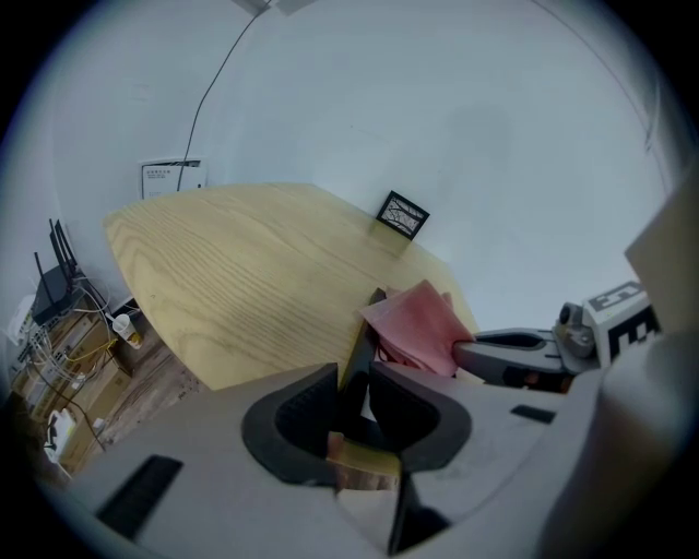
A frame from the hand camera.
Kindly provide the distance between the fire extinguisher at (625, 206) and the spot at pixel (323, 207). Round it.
This photo doesn't show any fire extinguisher.
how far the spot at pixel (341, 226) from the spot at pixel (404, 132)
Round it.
The distance is about 0.39 m.
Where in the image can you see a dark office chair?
I don't see any dark office chair in this image.
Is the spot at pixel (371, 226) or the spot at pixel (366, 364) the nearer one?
The spot at pixel (366, 364) is closest.
